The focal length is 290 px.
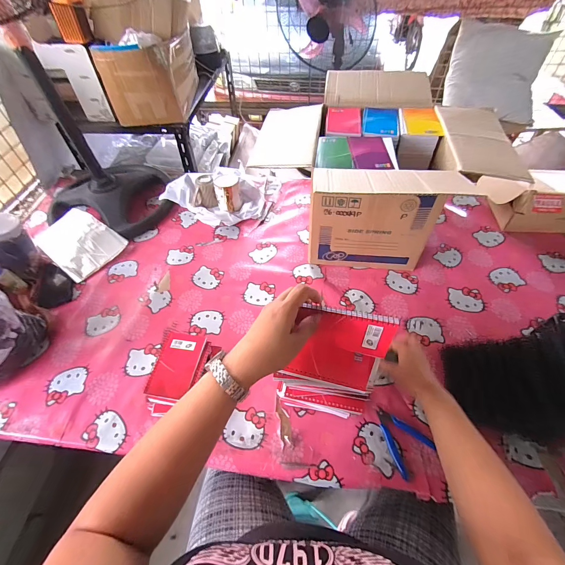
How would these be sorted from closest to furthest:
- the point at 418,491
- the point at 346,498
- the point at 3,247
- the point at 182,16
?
the point at 418,491 < the point at 3,247 < the point at 182,16 < the point at 346,498

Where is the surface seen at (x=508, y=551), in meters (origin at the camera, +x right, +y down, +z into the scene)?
(0.234, 0.279, 0.303)

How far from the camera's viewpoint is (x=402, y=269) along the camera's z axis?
2.565 ft

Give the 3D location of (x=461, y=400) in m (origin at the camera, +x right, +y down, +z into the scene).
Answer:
(0.346, 0.228, 0.565)

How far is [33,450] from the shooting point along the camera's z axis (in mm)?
933

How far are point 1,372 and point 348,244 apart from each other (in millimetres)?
806

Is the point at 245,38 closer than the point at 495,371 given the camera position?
No

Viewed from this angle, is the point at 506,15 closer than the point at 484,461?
No

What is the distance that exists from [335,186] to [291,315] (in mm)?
260

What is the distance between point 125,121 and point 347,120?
0.77 meters

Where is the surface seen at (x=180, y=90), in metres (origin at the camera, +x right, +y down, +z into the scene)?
(-0.338, -0.638, 0.974)

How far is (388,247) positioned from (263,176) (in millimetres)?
555

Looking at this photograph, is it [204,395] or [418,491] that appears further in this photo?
[418,491]

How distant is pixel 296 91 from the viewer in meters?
1.61

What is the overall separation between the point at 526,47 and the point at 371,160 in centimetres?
131.7

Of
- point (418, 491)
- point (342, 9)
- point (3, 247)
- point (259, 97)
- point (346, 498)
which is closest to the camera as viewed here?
point (418, 491)

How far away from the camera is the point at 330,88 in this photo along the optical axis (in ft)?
2.52

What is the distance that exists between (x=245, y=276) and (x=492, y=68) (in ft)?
4.99

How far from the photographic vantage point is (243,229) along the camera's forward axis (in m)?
0.90

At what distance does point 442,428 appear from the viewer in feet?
1.43

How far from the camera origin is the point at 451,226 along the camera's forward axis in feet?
2.87

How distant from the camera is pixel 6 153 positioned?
3.055 ft

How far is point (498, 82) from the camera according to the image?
134.9cm
